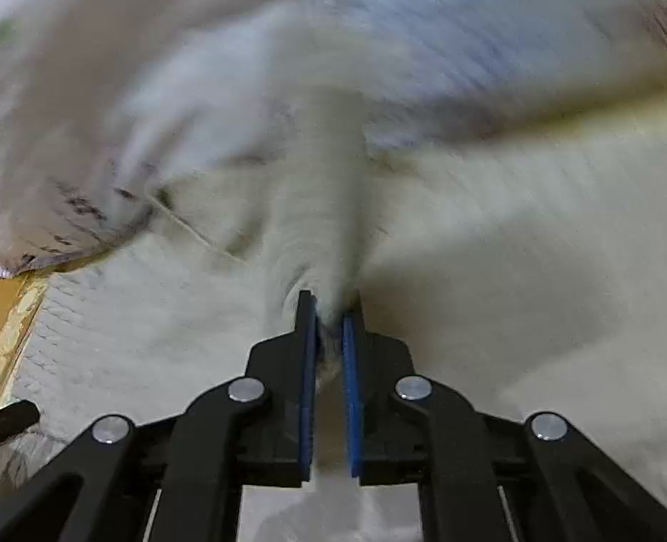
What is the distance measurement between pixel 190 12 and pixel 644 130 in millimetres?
273

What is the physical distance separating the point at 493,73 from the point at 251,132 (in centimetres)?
14.7

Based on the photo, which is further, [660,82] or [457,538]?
[660,82]

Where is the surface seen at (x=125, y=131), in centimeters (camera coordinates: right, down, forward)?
(-14.6, -9.3, 27.0)

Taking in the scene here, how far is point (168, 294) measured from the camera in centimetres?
28.1

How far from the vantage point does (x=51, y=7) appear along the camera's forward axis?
0.640 feet

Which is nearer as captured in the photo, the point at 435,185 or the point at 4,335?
the point at 435,185

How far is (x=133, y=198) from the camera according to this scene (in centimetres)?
30.7

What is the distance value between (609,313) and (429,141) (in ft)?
0.436

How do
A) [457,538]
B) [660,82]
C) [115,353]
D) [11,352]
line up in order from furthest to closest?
1. [11,352]
2. [115,353]
3. [660,82]
4. [457,538]

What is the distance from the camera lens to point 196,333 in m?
0.252

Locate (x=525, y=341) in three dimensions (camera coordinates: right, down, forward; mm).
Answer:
(76, 31, 163)

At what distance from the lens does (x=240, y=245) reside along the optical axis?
26.8 centimetres

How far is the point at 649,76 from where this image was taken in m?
0.169

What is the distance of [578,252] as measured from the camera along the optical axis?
0.557ft

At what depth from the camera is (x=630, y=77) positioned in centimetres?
17.2

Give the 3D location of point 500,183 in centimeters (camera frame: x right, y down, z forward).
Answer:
(8.6, -4.3, 20.9)

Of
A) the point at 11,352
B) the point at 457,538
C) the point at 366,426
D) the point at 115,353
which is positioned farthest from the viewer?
the point at 11,352

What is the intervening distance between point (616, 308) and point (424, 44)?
0.496 feet

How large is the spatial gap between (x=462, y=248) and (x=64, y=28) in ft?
0.891

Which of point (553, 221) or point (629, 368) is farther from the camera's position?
point (553, 221)

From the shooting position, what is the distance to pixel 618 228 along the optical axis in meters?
0.165

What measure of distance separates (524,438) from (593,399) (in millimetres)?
92
